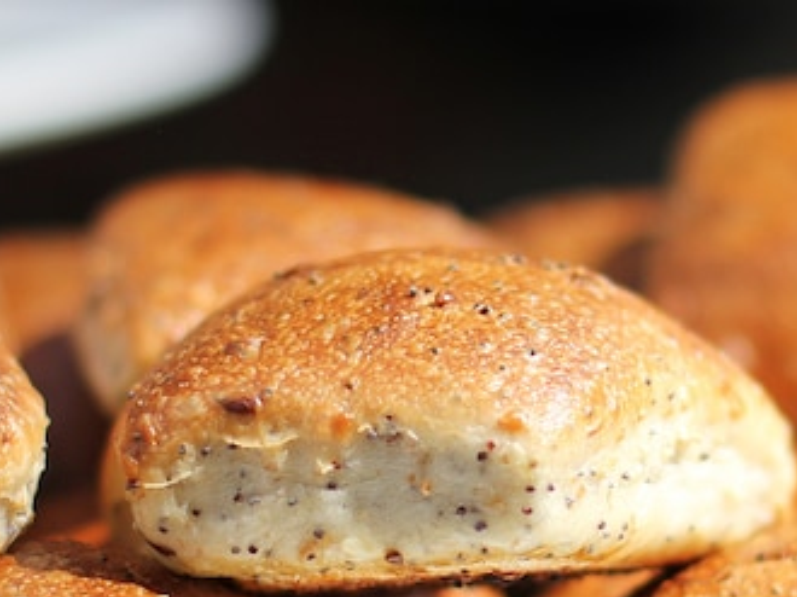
Prompt: Can you estimate how long the baked bun at (445, 431) is? Report lengths in inches. Answer in a sentence.
Response: At its longest, the baked bun at (445, 431) measures roughly 3 inches.

